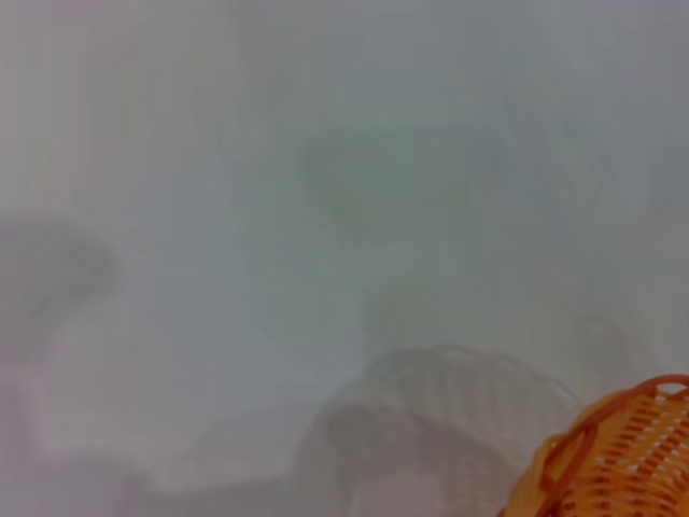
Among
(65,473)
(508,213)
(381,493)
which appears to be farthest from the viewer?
(508,213)

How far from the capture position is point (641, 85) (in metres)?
0.43

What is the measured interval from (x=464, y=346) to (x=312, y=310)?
3.10 inches

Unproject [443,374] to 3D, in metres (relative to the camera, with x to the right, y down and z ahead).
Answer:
(0.047, 0.051, 0.295)

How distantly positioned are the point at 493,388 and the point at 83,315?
0.18 meters

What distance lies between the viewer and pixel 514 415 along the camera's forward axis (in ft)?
1.01

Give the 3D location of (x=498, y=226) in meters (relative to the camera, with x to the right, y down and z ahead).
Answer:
(0.083, -0.018, 0.337)

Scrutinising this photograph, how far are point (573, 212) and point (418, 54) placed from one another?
12.3cm

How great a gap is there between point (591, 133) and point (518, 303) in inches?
5.21

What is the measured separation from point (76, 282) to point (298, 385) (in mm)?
91

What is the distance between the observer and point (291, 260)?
10.81 inches

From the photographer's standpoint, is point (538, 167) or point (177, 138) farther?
point (538, 167)

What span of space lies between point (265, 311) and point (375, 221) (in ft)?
0.23

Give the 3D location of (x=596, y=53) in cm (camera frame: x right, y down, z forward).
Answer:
(16.4, -13.2, 42.0)

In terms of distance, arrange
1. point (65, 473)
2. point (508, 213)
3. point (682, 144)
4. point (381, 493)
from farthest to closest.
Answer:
point (682, 144), point (508, 213), point (381, 493), point (65, 473)

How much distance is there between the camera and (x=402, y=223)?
0.31 m

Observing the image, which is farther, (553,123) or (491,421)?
(553,123)

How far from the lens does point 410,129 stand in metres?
0.33

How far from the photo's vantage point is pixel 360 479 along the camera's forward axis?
0.26 m

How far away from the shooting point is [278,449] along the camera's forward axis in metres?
0.25

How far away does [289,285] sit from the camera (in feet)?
0.89

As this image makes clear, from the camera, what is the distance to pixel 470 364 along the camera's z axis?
0.30 m
